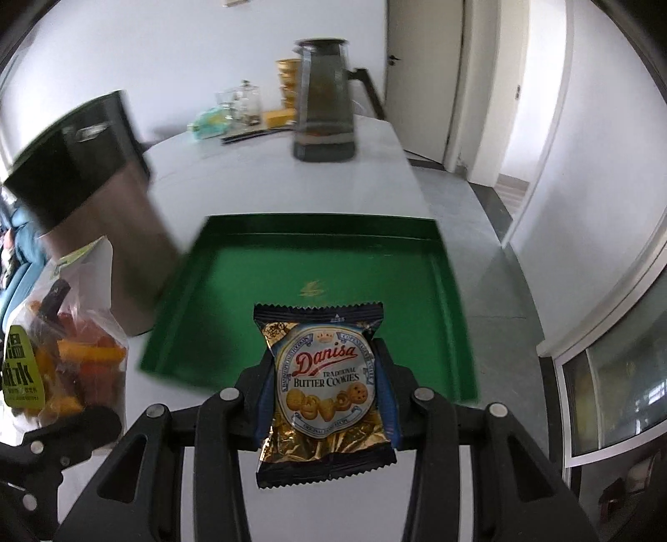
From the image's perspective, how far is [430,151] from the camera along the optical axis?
6.779 feet

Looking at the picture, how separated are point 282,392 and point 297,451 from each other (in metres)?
0.024

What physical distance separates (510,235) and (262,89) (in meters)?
1.547

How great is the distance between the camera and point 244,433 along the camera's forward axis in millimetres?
62

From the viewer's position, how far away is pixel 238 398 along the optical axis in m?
0.071

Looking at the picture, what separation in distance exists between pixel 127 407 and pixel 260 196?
35.4 cm

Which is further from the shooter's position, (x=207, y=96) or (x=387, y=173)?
(x=207, y=96)

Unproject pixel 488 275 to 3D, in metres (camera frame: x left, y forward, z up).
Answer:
(-0.914, 1.251, 0.027)

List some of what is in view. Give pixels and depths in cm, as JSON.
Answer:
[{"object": "green tray", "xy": [442, 292], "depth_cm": 25.9}, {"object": "white desk", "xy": [259, 175], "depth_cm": 43.3}, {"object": "Danisa cookie packet", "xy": [327, 396], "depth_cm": 8.9}]

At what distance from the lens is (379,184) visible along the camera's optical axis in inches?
15.79

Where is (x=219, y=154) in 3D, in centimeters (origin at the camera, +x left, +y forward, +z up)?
(25.9, 52.3, 30.3)

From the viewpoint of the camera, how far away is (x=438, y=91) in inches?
62.45

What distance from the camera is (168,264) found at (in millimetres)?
240

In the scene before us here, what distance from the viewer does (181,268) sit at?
25.5 cm

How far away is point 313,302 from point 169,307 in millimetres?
155

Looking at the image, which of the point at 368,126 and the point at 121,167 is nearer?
the point at 121,167

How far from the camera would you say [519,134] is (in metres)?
1.522

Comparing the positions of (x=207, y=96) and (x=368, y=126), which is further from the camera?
(x=207, y=96)
